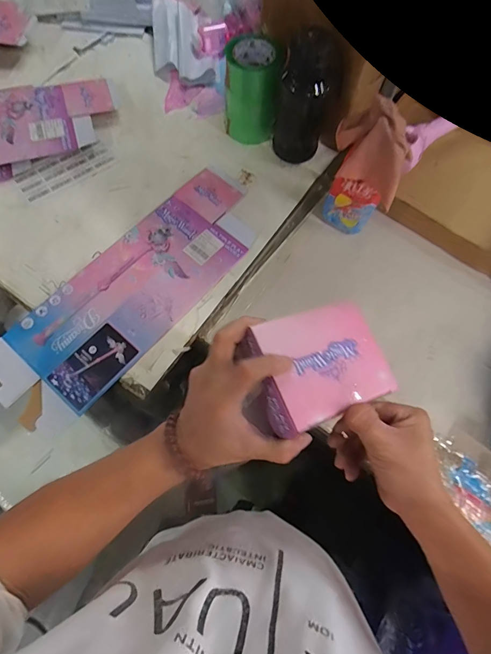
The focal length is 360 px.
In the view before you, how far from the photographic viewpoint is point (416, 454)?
0.934 feet

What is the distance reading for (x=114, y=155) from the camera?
0.775 m

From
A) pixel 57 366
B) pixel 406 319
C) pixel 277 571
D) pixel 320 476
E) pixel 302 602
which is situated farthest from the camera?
pixel 320 476

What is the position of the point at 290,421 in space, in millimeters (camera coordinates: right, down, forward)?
(35, 73, 275)

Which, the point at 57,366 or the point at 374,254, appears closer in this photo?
the point at 57,366

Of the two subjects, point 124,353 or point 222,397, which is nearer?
point 222,397

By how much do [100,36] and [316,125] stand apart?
2.158 feet

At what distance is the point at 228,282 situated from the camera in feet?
2.186

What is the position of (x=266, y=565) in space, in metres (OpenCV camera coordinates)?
(0.017, 0.196, 0.293)

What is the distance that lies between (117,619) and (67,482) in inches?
4.98

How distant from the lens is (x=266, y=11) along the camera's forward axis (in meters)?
0.689

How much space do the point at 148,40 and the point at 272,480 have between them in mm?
1327

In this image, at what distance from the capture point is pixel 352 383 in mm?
301

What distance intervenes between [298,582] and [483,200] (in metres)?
0.824

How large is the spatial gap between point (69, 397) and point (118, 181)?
0.454m

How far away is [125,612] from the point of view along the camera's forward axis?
0.787ft

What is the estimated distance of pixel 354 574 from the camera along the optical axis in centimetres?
97.6

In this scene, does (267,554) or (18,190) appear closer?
(267,554)

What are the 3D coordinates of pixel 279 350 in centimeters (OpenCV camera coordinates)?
(2.8, 1.9, 29.4)

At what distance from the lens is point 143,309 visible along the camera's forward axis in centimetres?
62.9

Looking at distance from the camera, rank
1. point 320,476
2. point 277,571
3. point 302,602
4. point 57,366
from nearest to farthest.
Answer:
point 302,602
point 277,571
point 57,366
point 320,476

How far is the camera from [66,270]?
664 mm

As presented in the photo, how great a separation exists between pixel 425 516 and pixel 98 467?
277 millimetres
